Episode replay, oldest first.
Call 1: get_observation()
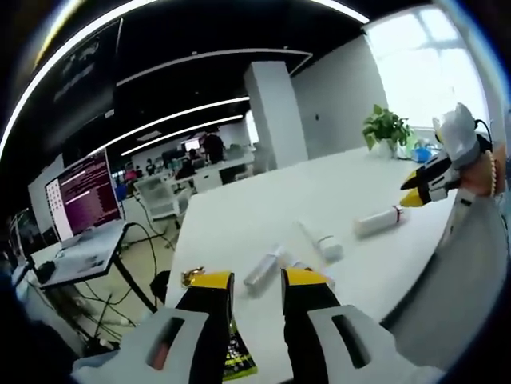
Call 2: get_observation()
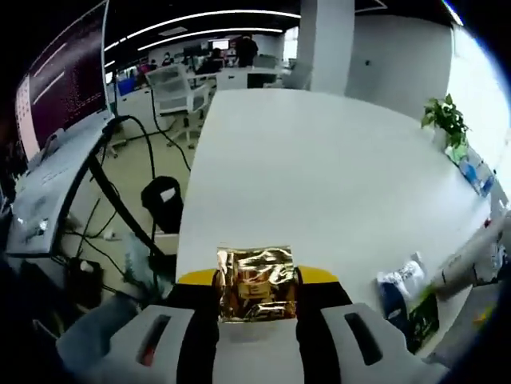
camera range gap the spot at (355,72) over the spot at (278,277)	2.38 meters.
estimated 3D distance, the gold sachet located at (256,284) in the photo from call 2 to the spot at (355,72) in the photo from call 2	4.08 meters.
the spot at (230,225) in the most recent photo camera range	0.22 meters.
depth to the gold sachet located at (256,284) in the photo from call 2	0.11 meters.
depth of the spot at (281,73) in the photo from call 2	2.05 meters.
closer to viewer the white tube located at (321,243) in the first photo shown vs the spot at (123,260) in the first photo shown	The white tube located at (321,243) in the first photo shown.
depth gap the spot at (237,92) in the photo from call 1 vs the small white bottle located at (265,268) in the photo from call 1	4.11 meters.
